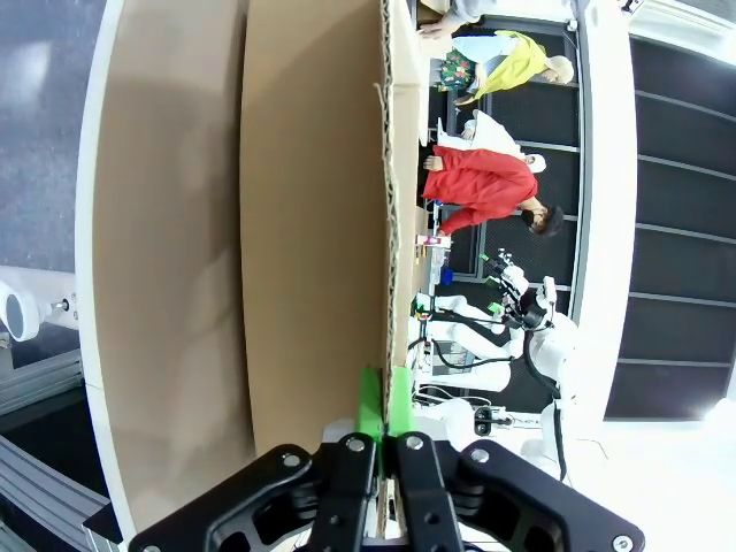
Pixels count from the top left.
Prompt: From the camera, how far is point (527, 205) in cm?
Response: 260

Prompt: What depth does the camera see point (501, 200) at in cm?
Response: 257

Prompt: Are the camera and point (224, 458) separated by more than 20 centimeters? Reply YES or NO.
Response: YES

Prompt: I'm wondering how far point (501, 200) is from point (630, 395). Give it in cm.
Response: 387

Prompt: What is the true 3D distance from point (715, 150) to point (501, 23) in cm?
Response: 326

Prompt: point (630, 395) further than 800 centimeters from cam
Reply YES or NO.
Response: NO

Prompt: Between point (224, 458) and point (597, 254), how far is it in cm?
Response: 506

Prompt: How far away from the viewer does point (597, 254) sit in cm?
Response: 445

